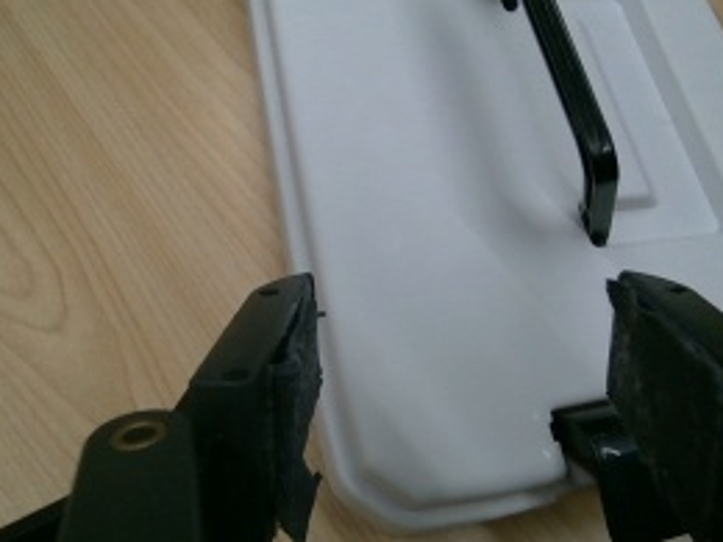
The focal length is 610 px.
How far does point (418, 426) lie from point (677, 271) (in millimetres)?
97

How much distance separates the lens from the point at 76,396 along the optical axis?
6.61 inches

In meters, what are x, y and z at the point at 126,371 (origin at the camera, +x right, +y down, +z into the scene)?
(-0.064, 0.028, 0.172)

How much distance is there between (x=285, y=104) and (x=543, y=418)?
12.0 centimetres

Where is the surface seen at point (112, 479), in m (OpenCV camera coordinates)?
(-0.025, 0.021, 0.062)

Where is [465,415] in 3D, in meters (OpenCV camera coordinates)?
(0.027, 0.037, 0.152)

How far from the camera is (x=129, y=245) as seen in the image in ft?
0.613

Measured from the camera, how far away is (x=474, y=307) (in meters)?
0.164

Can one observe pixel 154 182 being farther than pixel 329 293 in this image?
Yes

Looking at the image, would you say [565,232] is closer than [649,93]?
Yes

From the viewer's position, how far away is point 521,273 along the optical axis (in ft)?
0.557

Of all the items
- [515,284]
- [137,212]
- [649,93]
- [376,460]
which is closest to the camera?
[376,460]

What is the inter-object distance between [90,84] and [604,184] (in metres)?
0.167

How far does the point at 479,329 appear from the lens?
161mm

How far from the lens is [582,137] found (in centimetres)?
15.5

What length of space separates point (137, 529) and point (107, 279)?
138 mm

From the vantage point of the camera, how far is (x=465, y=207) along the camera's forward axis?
17.7cm

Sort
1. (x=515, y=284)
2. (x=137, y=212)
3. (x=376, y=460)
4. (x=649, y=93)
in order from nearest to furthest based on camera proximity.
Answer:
1. (x=376, y=460)
2. (x=515, y=284)
3. (x=137, y=212)
4. (x=649, y=93)

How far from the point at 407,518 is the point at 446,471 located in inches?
0.64

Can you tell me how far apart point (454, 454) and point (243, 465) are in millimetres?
88

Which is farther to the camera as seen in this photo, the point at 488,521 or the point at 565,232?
the point at 565,232

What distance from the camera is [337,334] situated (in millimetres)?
156

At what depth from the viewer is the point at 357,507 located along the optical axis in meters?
0.154
